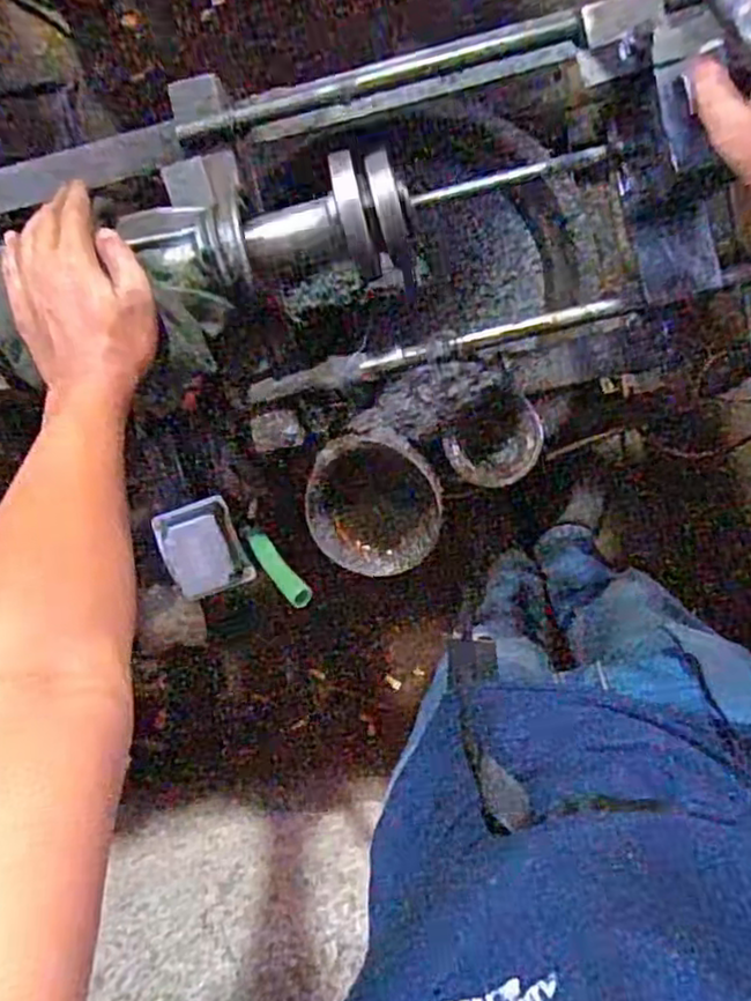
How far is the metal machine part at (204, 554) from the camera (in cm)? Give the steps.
Edge pixels: (186, 505), (220, 593)
True size ≈ 8.7 cm
Size in pixels = √((220 − 186)² + (593 − 505)²) = 94 px
Focal length ≈ 760 px
Depth = focal length × true size ÷ size in pixels = 760 × 8.7 ÷ 94 = 70.3 cm
